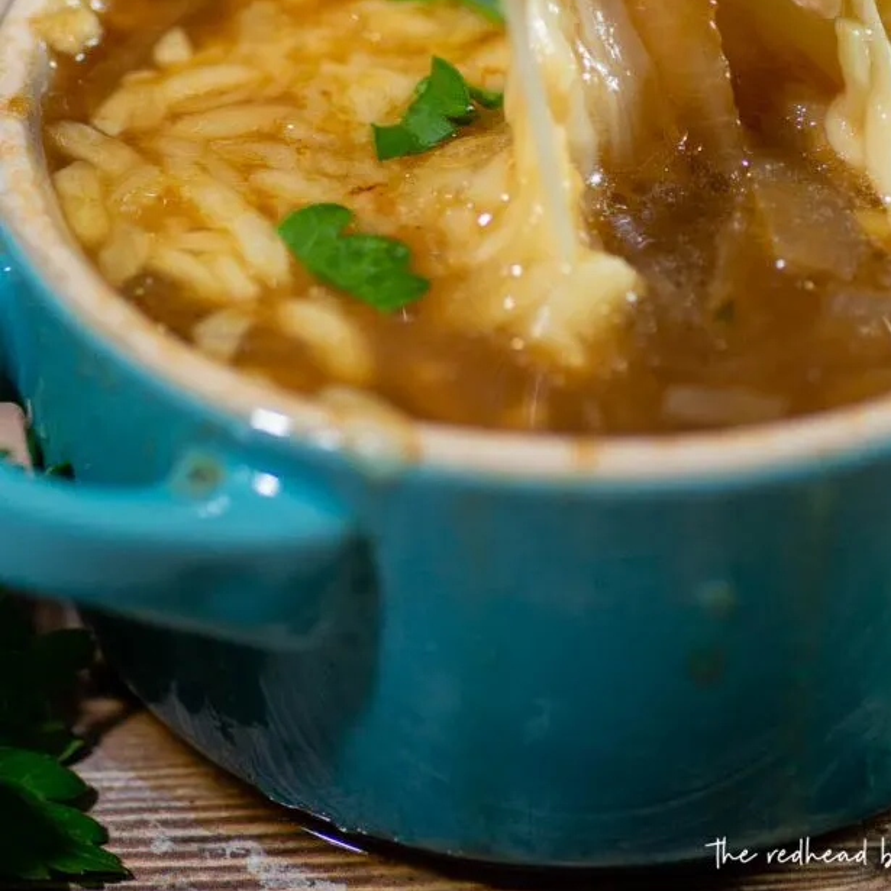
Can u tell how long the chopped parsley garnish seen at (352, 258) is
1.5 cm.

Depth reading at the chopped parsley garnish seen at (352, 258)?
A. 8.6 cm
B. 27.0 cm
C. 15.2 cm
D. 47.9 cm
B. 27.0 cm

